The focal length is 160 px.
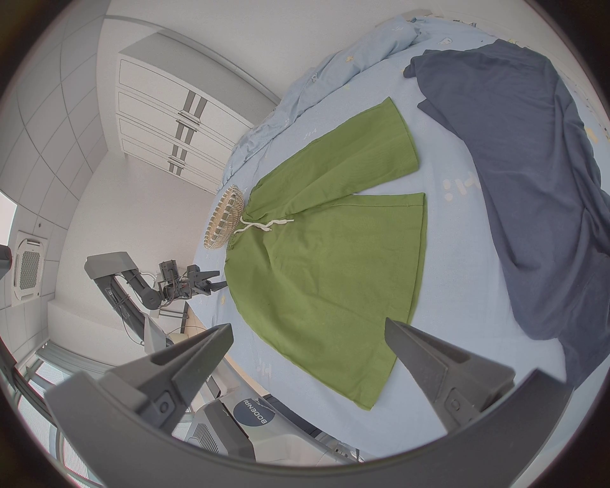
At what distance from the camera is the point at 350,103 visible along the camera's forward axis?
365 mm

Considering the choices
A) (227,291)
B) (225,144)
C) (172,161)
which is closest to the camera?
(227,291)

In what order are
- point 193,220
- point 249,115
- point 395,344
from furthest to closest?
point 193,220
point 249,115
point 395,344

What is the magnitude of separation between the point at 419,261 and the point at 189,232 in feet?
10.545

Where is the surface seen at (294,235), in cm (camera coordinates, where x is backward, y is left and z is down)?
(-31.7, 1.9, -1.6)

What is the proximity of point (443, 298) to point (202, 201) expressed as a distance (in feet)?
9.943

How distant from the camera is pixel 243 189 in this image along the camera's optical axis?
74.0cm

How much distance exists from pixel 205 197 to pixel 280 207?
2.675m

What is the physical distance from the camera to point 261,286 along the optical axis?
32.3cm

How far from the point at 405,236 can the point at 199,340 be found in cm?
21.5

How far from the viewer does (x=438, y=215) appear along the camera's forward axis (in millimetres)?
160

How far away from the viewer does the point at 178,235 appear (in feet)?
7.990

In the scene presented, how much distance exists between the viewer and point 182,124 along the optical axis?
1136 millimetres

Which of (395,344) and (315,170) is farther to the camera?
(315,170)

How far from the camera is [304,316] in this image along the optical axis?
235 mm

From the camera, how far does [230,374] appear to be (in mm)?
333

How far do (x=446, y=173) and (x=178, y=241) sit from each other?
3.340 m

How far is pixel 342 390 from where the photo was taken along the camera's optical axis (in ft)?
0.519

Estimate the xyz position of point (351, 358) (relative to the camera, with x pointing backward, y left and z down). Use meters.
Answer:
(-0.170, -0.057, 0.137)

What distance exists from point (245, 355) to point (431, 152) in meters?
0.519

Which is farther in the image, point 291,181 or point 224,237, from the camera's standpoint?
point 224,237

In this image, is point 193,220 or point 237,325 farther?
point 193,220

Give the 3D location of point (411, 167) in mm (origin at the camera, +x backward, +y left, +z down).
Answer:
(-192, -149, -107)
